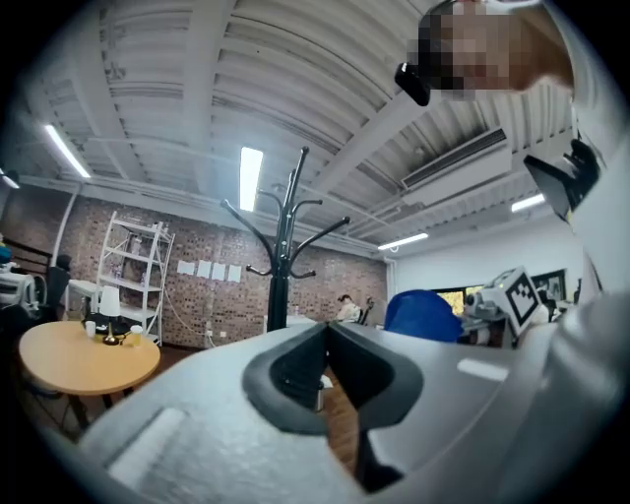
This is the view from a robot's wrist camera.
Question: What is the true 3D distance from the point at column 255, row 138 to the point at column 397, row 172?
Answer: About 180.0 centimetres.

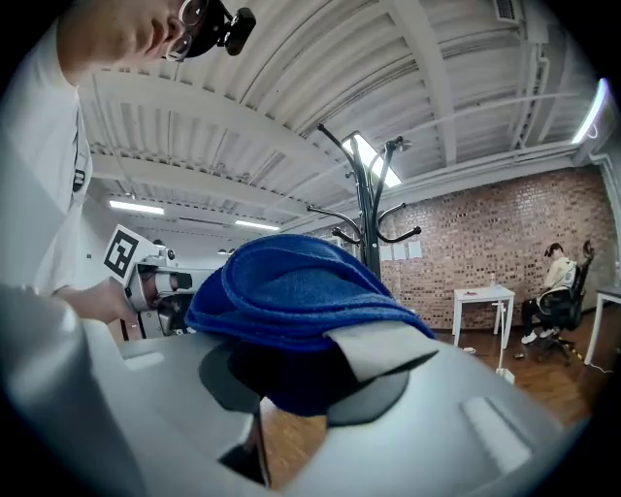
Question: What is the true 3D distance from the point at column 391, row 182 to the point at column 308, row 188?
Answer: About 165.6 centimetres.

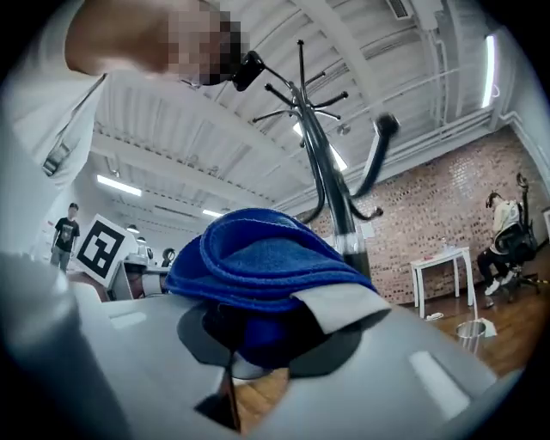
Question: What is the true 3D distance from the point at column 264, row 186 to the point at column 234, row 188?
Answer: About 71.7 centimetres.

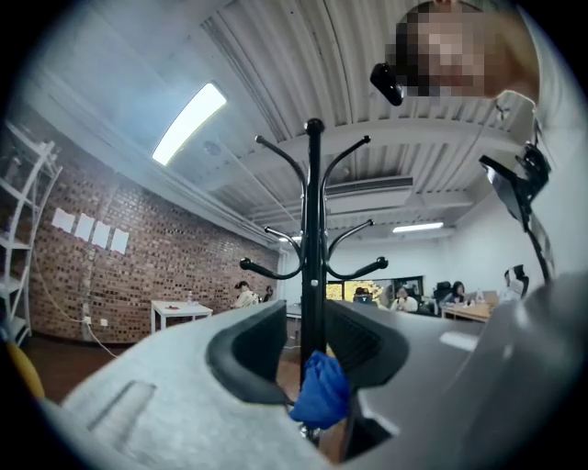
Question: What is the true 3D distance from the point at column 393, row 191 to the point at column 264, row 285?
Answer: About 376.0 centimetres.

